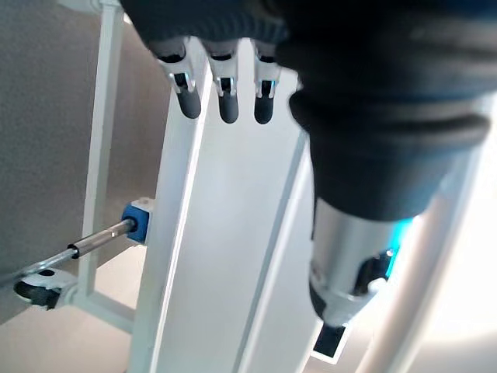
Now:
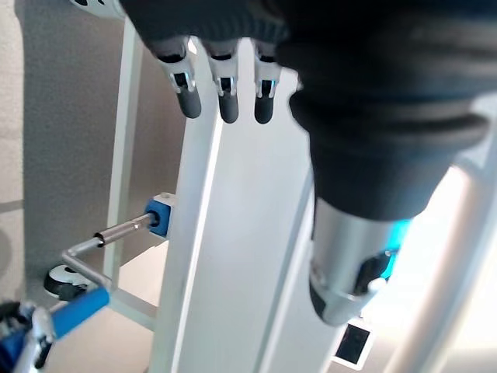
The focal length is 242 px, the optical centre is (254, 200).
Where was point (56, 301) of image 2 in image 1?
[27, 305]
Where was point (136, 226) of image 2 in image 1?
[112, 234]
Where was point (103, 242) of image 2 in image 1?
[78, 253]
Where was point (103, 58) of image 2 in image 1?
[78, 52]
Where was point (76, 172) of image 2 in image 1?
[49, 171]
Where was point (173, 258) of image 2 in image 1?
[152, 263]
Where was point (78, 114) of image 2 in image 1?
[51, 110]
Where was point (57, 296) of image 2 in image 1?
[30, 300]
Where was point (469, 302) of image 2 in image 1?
[433, 305]
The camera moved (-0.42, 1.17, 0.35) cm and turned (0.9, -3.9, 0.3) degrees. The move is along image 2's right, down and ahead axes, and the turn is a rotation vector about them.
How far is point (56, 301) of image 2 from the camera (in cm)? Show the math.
Same point in image 1: (27, 305)
Lens distortion: small
Corrected for the turn = (27, 305) rotated by (-0.9, 3.9, -0.3) degrees = (55, 304)
Shift in y = 304 - 301 = 3 px, too small to triangulate
Depth by eye ≈ 56.8 cm
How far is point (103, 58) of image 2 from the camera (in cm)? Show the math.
Same point in image 1: (78, 52)
Lens distortion: small
Corrected for the turn = (78, 52) rotated by (-0.9, 3.9, -0.3) degrees = (103, 64)
Shift in y = 64 - 58 = 6 px, too small to triangulate
Depth by eye ≈ 55.2 cm
